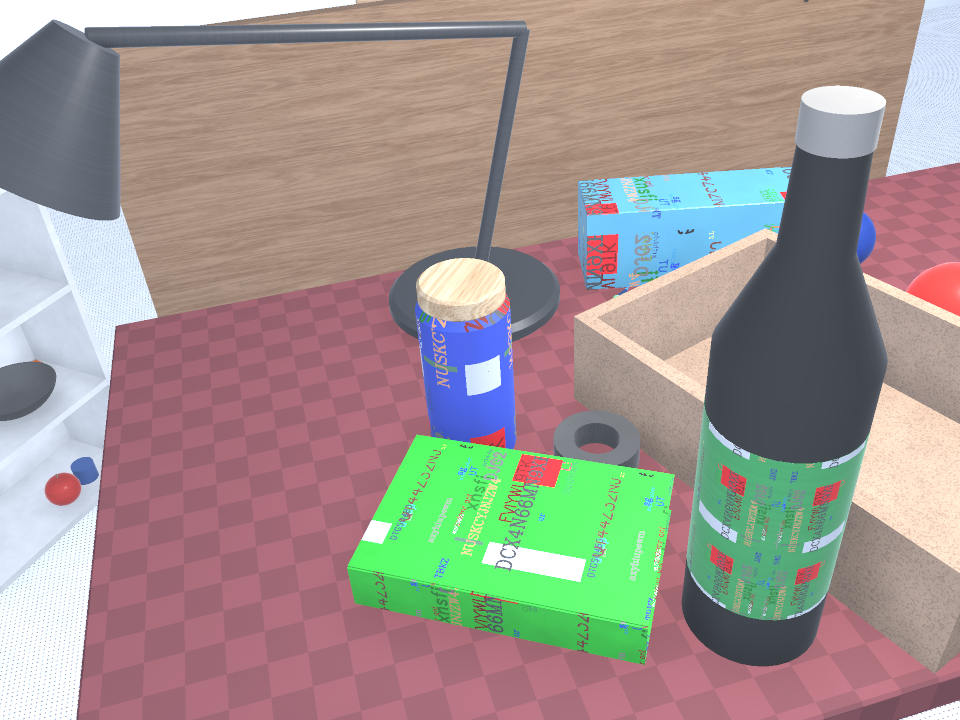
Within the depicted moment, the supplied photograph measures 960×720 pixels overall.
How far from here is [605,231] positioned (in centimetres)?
76.4

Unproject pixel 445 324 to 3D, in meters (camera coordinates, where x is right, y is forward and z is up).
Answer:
(-0.021, 0.548, 0.022)

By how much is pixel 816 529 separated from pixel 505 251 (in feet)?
1.533

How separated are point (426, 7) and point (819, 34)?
0.521 meters

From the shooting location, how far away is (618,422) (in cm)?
62.2

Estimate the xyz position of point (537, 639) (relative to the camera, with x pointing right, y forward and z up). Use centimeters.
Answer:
(3.2, 50.1, -15.8)

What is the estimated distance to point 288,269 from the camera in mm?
1124

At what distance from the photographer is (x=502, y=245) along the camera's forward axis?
1191 millimetres

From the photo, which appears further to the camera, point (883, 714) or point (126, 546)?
point (126, 546)

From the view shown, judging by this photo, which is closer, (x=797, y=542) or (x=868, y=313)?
(x=868, y=313)

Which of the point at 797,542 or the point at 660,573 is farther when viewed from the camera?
the point at 660,573

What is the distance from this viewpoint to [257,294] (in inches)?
44.58

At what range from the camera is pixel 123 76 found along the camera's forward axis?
94.4 centimetres

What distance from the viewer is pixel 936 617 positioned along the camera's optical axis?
455 mm

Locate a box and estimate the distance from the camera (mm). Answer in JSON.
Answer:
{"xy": [670, 220], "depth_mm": 759}

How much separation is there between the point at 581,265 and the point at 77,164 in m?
0.454

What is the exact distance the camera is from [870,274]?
31.15 inches

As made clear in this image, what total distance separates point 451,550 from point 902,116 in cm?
316.2
